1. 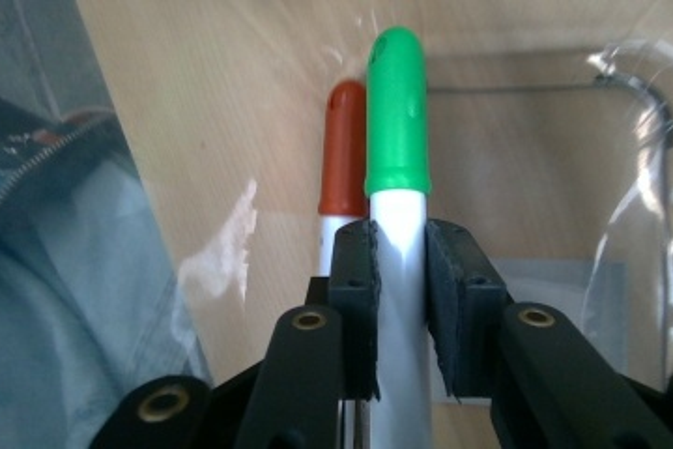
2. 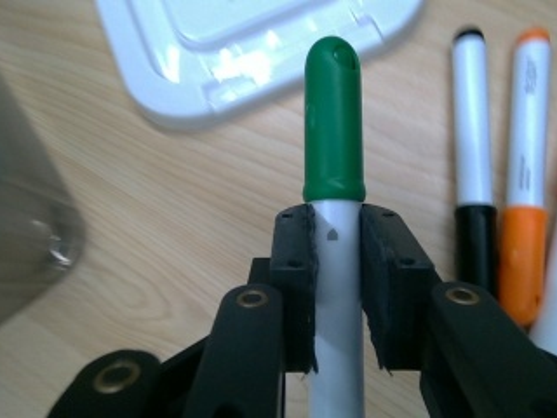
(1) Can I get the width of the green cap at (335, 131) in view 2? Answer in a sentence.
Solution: To fit around the green cap at (335, 131) in view 2, the fingers should spread 1.6 centimeters.
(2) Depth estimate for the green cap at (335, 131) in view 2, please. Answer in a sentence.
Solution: In camera coordinates, the green cap at (335, 131) in view 2 has a depth of 10.4 centimeters.
